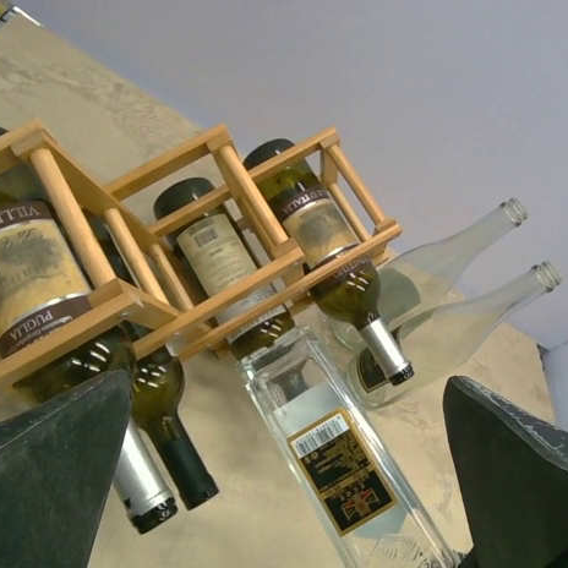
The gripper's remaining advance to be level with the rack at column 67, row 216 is 15.6 cm.
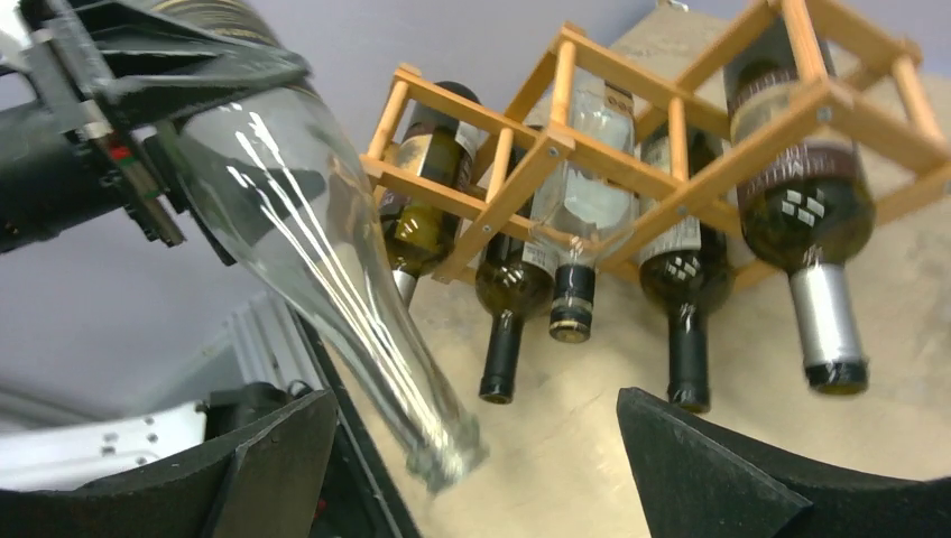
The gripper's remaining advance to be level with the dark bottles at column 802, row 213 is 15.8 cm.
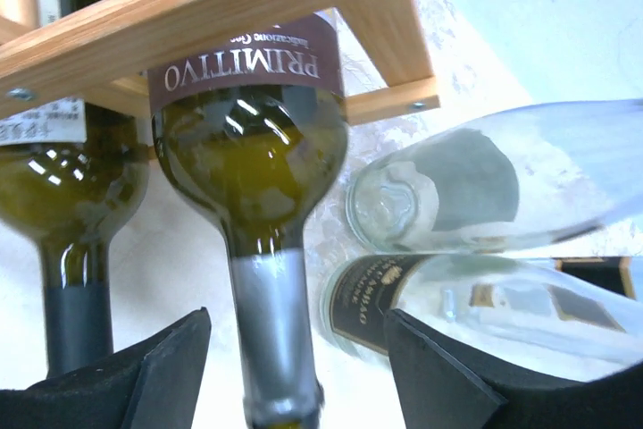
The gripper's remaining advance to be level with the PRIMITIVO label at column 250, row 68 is 3.3 cm.
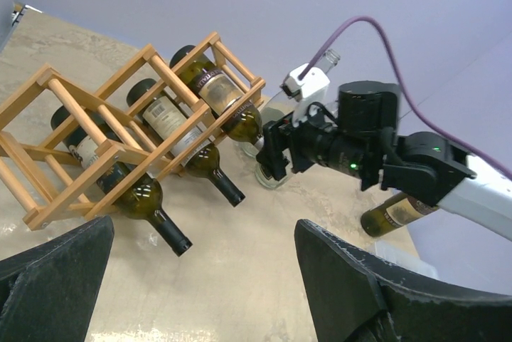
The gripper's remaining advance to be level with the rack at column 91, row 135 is 16.2 cm.
